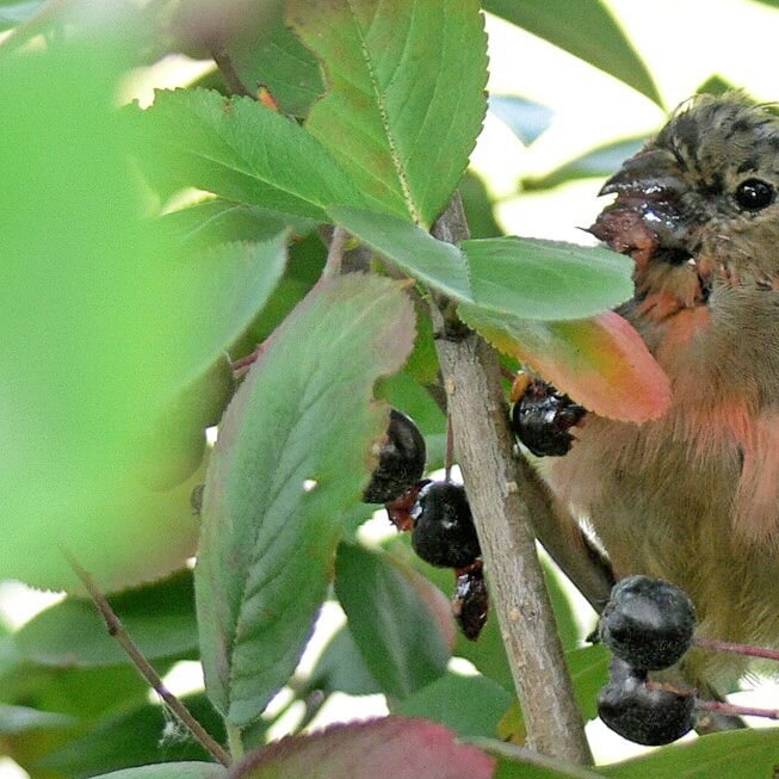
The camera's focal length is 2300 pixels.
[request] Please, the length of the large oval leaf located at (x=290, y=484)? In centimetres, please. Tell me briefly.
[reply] The actual length of the large oval leaf located at (x=290, y=484) is close to 6.3cm.
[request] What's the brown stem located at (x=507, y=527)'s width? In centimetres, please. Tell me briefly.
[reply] The brown stem located at (x=507, y=527) measures 0.8cm across.
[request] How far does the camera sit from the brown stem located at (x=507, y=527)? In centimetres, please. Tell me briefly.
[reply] The estimated depth of the brown stem located at (x=507, y=527) from the camera is 36.5cm.
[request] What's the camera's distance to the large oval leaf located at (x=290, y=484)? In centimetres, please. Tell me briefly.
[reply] The large oval leaf located at (x=290, y=484) is at a depth of 31.8cm.
